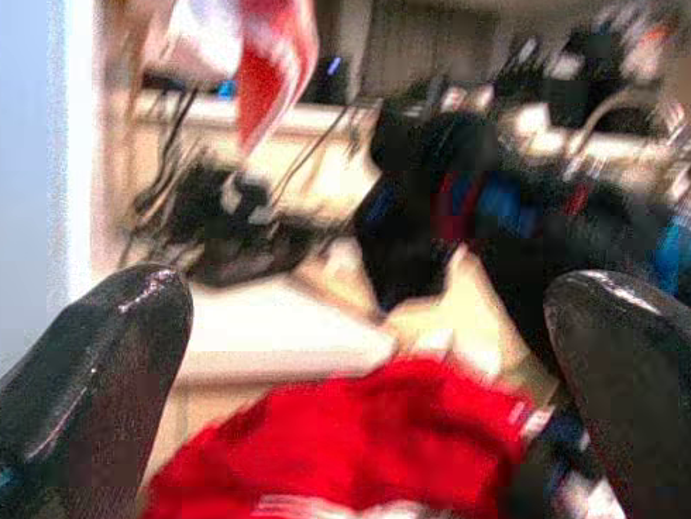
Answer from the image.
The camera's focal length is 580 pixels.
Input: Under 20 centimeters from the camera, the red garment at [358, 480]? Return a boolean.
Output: false
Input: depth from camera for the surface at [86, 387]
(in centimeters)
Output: Roughly 6.4 centimeters.
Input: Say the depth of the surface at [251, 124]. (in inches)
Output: The camera is 17.0 inches from the surface at [251, 124].
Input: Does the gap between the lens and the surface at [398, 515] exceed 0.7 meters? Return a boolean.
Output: false
